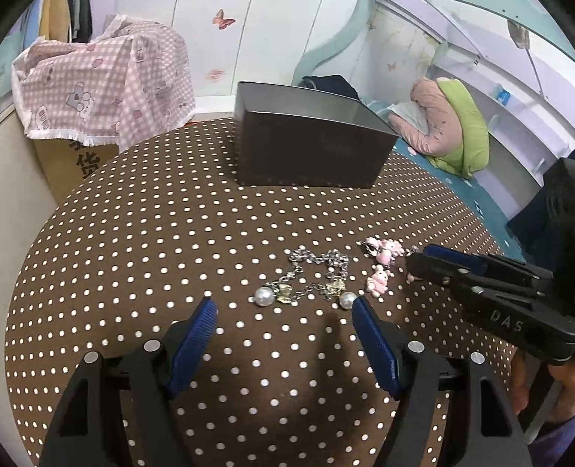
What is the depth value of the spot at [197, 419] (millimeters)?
Its depth is about 81 mm.
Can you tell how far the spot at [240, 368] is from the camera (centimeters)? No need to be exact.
Roughly 11 cm.
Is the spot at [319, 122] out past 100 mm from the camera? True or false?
true
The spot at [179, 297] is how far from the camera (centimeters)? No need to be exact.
12 cm.
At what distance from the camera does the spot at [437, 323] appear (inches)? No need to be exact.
About 6 in from the camera.
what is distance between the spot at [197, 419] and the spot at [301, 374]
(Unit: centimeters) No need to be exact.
They're about 6 cm apart.
